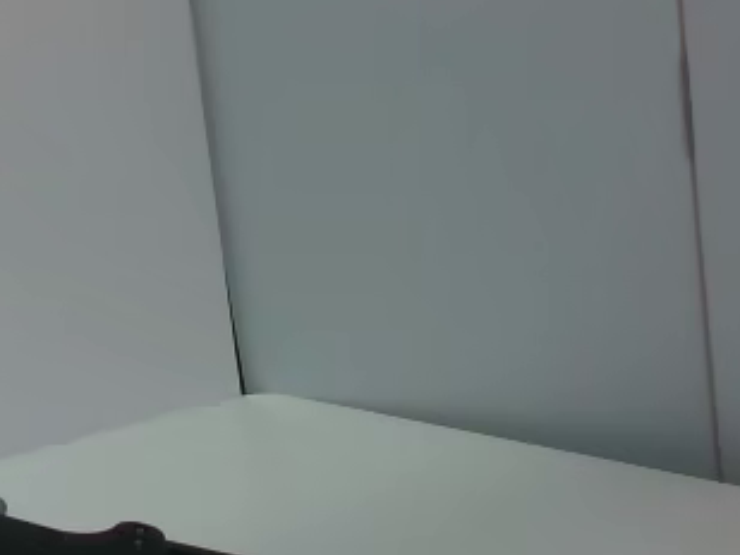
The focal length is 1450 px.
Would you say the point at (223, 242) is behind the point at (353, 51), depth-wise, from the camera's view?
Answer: yes
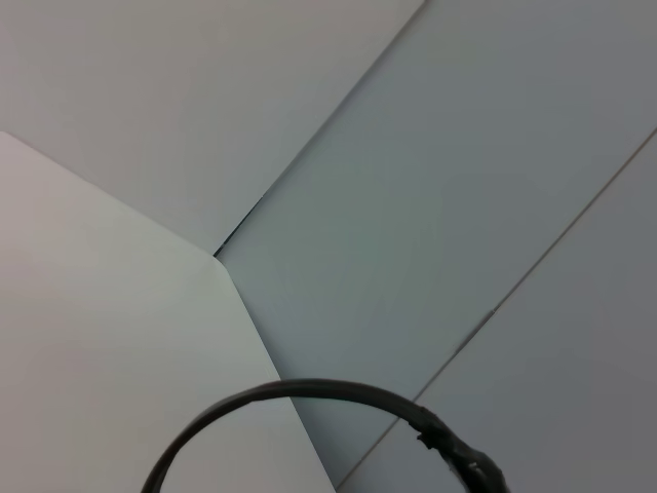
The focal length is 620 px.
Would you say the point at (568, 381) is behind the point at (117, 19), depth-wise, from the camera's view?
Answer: no
